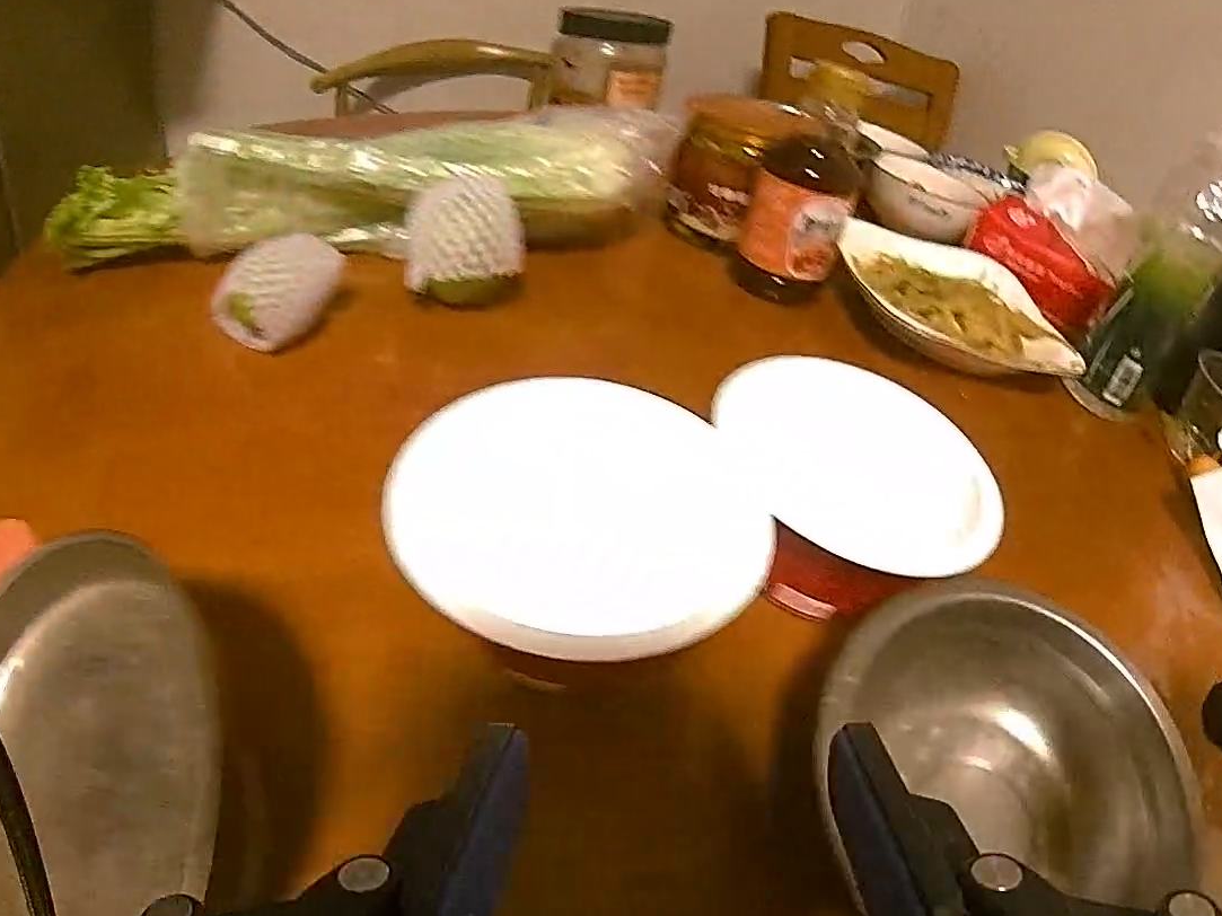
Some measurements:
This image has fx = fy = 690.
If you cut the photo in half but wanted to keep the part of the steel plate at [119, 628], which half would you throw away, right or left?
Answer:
Right
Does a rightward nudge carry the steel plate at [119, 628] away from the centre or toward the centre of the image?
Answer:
Toward the centre
